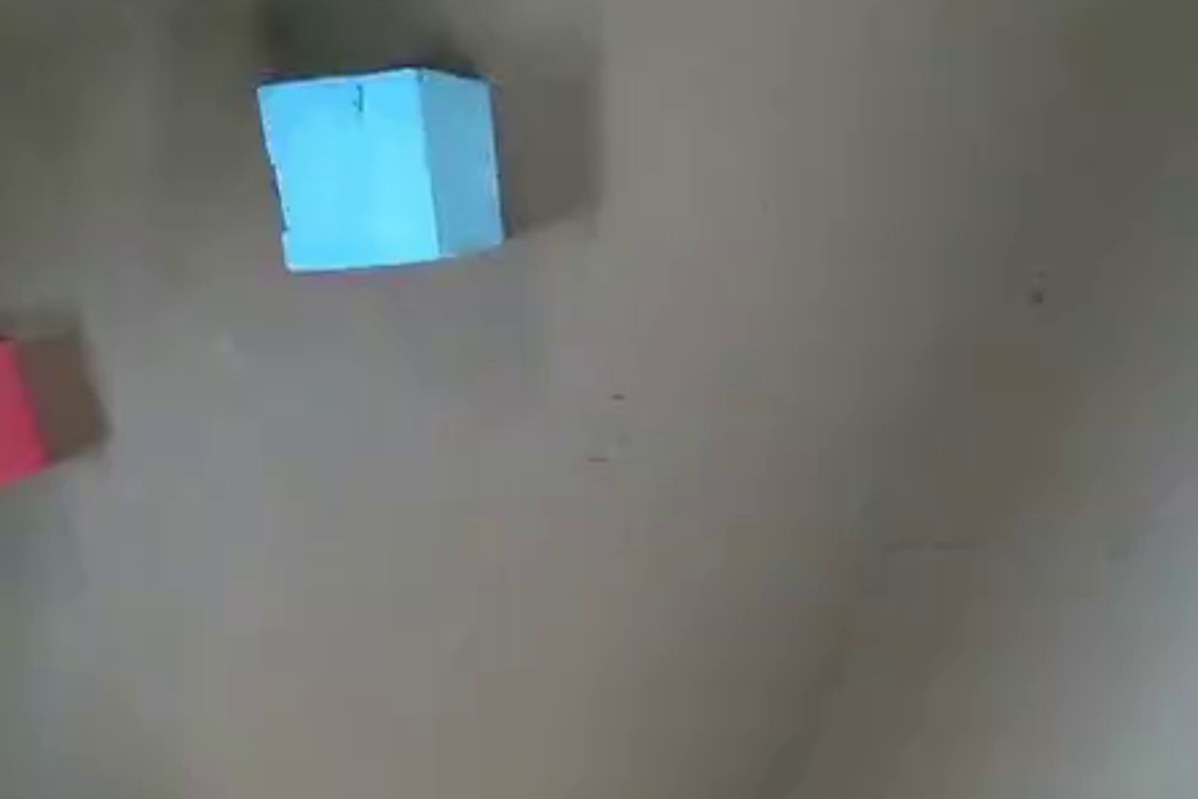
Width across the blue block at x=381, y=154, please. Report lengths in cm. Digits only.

7.7

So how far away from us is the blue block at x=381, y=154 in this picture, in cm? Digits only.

34.1

